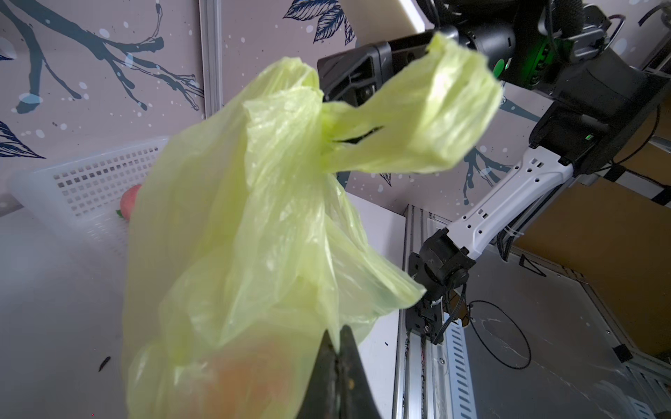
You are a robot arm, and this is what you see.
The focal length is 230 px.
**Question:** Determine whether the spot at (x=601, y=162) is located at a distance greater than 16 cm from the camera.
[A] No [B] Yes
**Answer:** [B]

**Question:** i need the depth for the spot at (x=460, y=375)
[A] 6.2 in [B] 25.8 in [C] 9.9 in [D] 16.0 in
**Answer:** [D]

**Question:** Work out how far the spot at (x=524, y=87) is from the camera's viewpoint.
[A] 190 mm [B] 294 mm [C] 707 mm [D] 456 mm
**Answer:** [A]

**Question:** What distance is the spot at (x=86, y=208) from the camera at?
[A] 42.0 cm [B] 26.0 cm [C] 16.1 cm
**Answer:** [A]

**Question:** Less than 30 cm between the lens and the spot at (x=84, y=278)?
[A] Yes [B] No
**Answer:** [B]

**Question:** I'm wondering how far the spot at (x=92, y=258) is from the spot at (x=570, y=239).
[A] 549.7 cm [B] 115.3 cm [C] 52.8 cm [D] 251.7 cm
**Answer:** [B]

